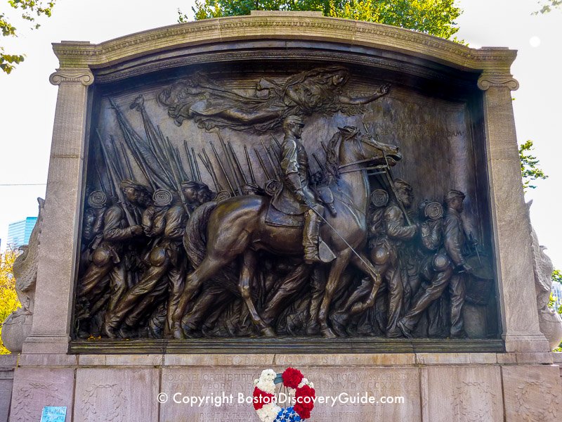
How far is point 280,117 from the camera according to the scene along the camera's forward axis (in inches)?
452

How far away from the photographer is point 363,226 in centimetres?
1023

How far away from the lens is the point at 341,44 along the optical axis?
11.3 meters

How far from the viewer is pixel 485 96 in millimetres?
11047

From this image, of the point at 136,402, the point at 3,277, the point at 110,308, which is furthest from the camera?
the point at 3,277

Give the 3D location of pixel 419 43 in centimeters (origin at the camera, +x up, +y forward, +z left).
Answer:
(313, 1116, -258)

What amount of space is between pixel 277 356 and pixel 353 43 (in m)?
5.92

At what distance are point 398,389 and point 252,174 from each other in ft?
15.7

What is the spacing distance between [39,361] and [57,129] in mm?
3990

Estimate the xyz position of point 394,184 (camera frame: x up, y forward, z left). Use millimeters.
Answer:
(493, 11172, -2123)

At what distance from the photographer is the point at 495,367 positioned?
9203 millimetres

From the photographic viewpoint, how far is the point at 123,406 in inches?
349

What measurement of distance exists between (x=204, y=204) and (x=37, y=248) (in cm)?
290

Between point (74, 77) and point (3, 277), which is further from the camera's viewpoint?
point (3, 277)

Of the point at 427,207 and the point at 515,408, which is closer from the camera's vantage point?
the point at 515,408

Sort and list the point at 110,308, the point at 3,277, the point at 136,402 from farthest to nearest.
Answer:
the point at 3,277 > the point at 110,308 > the point at 136,402

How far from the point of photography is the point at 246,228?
10047mm

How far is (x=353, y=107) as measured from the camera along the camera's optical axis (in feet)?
38.7

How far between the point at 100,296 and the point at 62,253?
117 centimetres

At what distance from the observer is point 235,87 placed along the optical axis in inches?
466

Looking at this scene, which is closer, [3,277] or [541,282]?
[541,282]

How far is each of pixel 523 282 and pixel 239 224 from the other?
4856 millimetres

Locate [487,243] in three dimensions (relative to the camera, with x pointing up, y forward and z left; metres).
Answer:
(-0.60, 10.89, -3.77)
